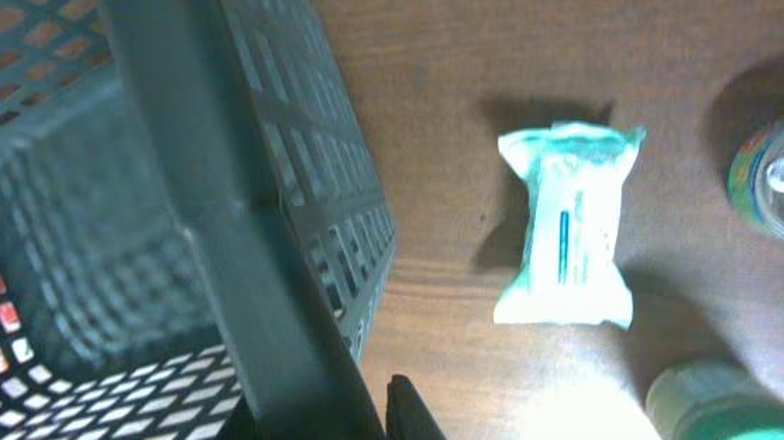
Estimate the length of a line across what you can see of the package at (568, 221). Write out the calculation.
Physical span ≈ 12.3 cm
Edge pixels: (564, 323), (573, 123)
Apparent span = √((573 − 564)² + (323 − 123)²) = 200 px
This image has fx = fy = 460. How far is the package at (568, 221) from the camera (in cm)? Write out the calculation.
Depth = focal length × physical span ÷ apparent span = 460 × 12.3 ÷ 200 = 28.3 cm
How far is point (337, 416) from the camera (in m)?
0.067
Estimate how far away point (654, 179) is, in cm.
28.4
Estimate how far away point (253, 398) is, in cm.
6.8
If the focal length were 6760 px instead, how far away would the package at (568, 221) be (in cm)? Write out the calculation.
Depth = focal length × physical span ÷ apparent span = 6760 × 12.3 ÷ 200 = 415.7 cm
